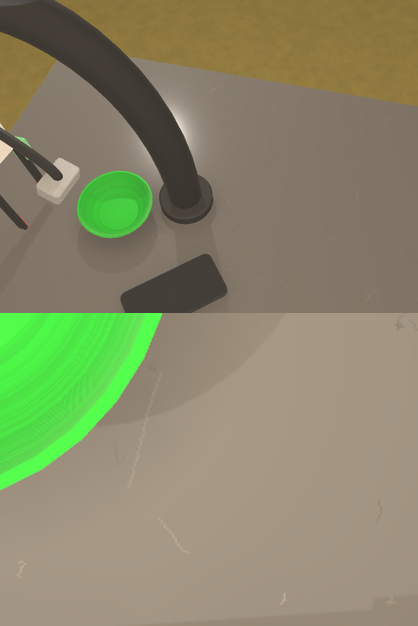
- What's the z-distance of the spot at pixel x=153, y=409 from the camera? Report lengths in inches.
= 6.0
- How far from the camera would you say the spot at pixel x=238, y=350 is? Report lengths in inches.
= 6.0
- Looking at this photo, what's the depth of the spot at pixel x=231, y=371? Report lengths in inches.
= 6.1
